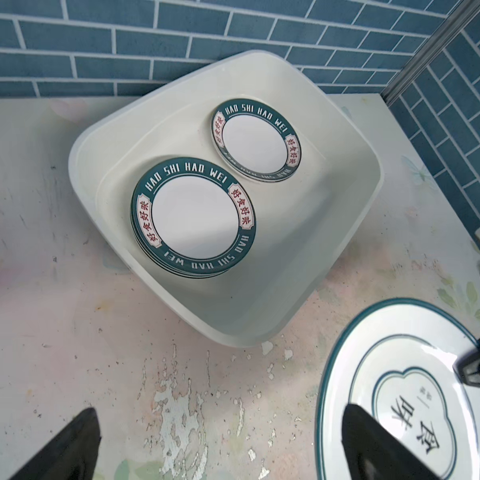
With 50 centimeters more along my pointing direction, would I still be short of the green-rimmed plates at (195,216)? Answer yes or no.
No.
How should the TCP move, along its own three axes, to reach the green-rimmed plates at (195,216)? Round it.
3 centimeters left, then 4 centimeters down, then 33 centimeters forward.
